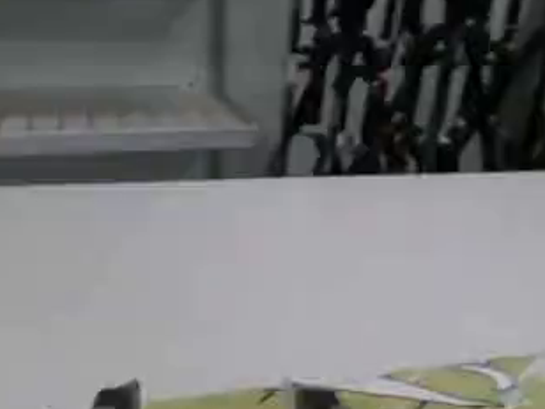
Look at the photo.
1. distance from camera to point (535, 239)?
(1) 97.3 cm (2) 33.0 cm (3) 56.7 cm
(3) 56.7 cm
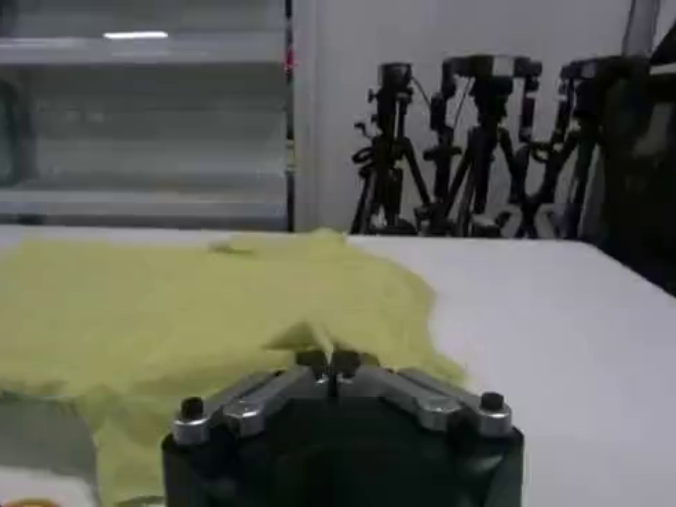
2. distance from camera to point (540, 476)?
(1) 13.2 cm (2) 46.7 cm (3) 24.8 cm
(3) 24.8 cm
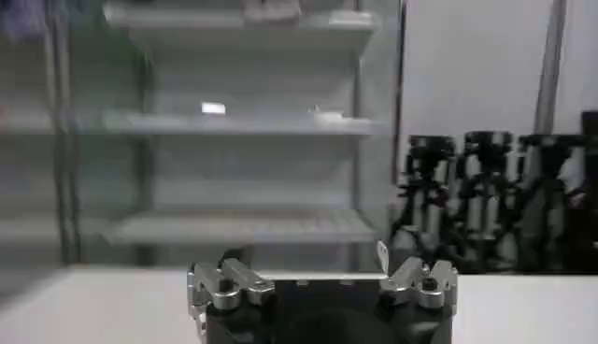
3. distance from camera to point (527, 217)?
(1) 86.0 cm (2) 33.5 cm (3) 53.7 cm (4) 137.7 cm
(4) 137.7 cm
